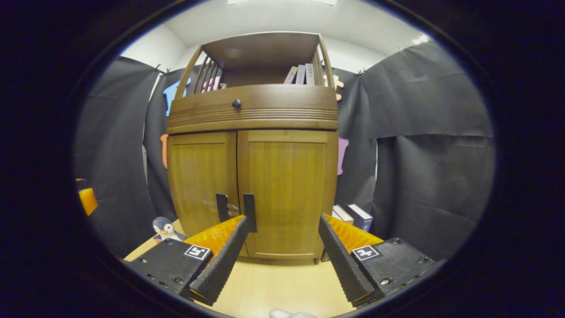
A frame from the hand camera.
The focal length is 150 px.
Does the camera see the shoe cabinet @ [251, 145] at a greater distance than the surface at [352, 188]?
nope
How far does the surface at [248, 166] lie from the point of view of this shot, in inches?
15.0 inches
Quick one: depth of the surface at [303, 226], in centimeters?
40.0 centimeters
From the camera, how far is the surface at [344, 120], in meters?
0.980 meters
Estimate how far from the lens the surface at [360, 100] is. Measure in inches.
39.6 inches
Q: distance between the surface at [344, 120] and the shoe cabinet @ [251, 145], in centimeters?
88.5 centimeters
